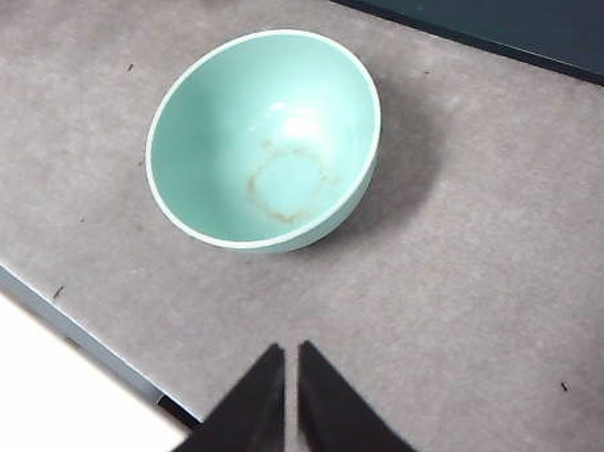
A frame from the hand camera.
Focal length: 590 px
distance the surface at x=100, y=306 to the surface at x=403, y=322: 171 millimeters.
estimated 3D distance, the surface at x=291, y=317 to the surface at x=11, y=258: 188 millimeters.
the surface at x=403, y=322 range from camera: 292 millimeters.
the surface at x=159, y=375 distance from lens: 315 millimeters.
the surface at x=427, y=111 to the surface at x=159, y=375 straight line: 204 millimeters.
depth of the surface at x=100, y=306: 339 millimeters.
